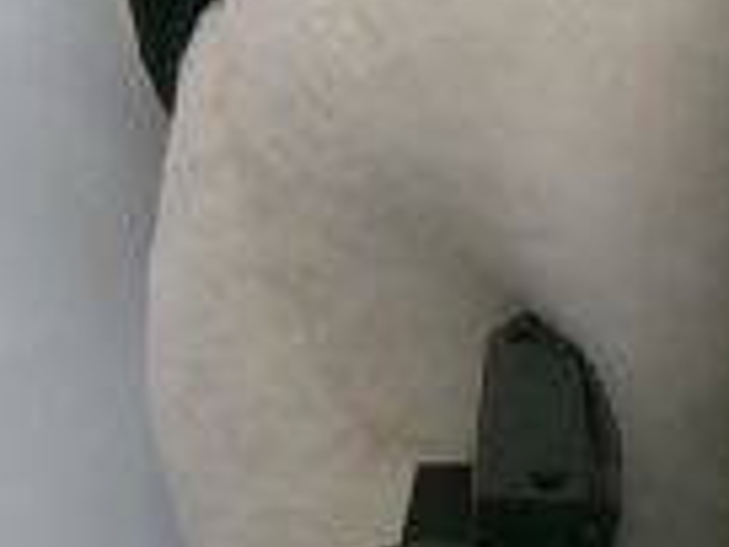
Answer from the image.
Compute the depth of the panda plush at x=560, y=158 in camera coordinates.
It's roughly 89 mm from the lens.
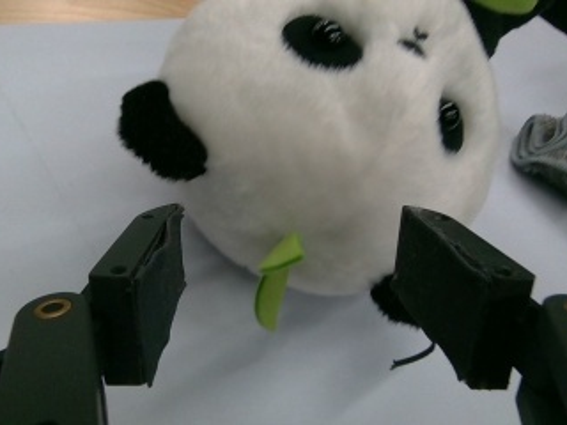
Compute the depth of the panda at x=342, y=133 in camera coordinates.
It's roughly 127 mm from the lens.
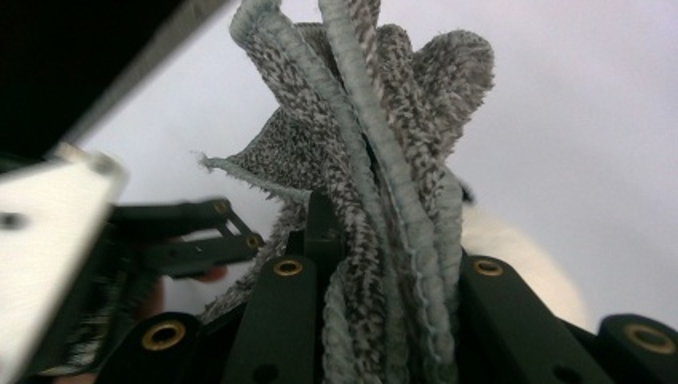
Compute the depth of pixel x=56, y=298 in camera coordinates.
It's roughly 111 mm from the lens.
